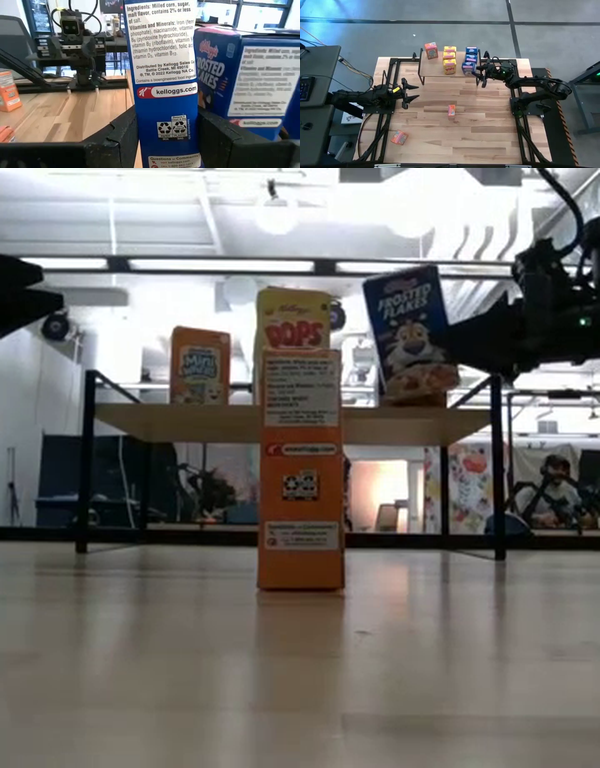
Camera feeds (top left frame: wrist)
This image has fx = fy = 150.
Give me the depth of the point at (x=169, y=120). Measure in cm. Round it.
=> About 9 cm from the camera.
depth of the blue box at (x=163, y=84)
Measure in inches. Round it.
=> Around 3 in.
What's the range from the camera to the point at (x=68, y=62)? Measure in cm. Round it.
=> Roughly 59 cm.
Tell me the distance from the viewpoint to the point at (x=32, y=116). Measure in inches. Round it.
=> That's 18 in.
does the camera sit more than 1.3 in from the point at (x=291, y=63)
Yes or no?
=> Yes
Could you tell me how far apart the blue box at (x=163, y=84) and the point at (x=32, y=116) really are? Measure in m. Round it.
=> It's about 0.54 m.
